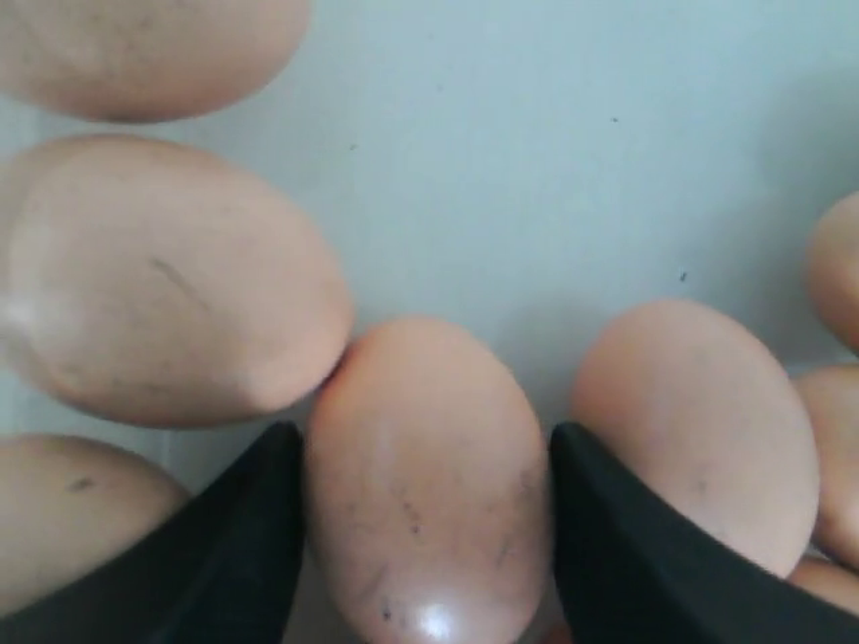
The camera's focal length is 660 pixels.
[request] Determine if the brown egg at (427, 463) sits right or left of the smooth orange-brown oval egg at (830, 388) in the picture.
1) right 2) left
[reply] 2
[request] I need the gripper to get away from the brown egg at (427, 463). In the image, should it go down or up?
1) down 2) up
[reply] 1
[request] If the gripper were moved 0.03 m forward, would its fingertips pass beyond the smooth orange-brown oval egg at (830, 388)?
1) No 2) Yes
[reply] 2
